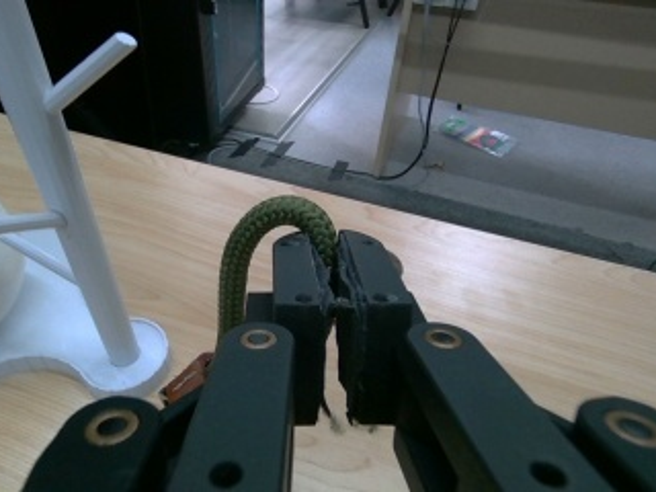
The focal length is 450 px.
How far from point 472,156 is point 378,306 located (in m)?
1.84

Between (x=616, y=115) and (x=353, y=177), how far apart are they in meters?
0.79

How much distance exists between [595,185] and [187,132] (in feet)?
4.95

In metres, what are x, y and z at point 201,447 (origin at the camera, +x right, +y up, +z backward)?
(-0.015, -0.024, -0.050)

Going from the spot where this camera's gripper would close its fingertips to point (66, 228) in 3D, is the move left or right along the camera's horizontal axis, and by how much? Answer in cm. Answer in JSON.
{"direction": "left", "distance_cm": 12.4}

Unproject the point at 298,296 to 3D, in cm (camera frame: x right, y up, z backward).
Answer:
(-0.6, -0.9, -8.1)

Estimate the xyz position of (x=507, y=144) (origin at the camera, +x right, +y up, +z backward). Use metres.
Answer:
(0.729, 0.416, -1.895)

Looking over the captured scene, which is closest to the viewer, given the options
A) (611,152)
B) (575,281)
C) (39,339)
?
(39,339)

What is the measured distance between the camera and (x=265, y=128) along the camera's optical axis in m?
1.83

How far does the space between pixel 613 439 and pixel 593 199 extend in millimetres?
1842

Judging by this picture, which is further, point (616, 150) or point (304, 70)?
point (304, 70)

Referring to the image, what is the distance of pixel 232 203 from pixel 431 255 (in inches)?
7.64

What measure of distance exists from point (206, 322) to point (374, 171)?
1.40 m

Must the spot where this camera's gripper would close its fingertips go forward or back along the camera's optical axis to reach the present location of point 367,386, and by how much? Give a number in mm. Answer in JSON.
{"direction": "back", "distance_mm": 31}

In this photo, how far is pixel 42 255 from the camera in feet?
0.76

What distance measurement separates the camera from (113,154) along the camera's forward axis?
484 millimetres

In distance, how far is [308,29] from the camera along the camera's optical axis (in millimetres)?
2782

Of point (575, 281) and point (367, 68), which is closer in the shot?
point (575, 281)

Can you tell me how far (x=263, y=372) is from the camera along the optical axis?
64mm

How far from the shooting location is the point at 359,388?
82 mm

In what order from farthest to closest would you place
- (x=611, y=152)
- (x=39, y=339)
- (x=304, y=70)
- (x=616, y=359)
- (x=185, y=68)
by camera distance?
1. (x=304, y=70)
2. (x=611, y=152)
3. (x=185, y=68)
4. (x=616, y=359)
5. (x=39, y=339)

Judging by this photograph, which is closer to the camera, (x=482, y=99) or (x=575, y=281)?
(x=575, y=281)

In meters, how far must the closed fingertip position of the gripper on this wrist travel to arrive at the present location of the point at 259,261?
0.27

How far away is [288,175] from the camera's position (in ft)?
5.24

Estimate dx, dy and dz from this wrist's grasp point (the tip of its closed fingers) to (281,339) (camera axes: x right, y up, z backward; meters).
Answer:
(-0.006, -0.007, 0.041)

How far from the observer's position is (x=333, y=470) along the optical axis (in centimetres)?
25.7

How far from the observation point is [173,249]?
38.0 centimetres
